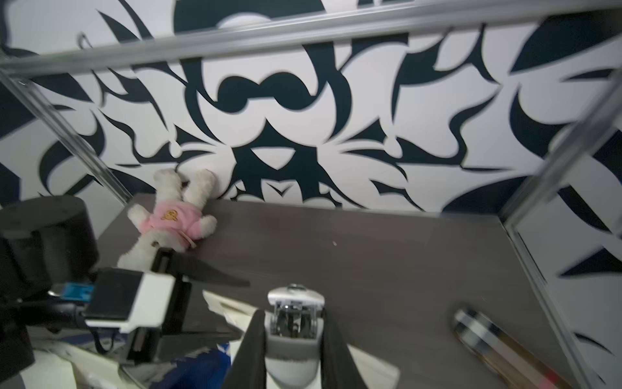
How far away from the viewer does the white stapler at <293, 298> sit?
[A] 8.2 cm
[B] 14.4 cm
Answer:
A
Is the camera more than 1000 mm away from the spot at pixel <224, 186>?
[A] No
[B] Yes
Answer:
A
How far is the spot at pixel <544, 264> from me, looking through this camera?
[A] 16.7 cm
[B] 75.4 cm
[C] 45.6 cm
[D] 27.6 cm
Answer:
C
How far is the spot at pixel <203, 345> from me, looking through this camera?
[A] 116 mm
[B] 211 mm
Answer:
B
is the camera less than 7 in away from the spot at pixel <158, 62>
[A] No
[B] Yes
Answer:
A
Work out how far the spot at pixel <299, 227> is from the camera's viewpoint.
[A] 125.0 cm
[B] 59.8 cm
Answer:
B
